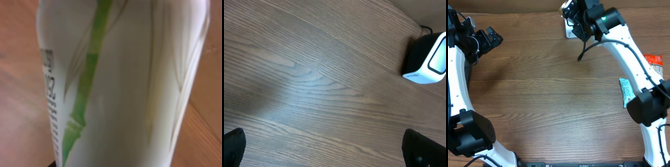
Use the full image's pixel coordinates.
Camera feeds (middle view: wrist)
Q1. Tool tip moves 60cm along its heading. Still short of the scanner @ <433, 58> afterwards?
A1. No

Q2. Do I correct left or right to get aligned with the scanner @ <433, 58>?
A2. right

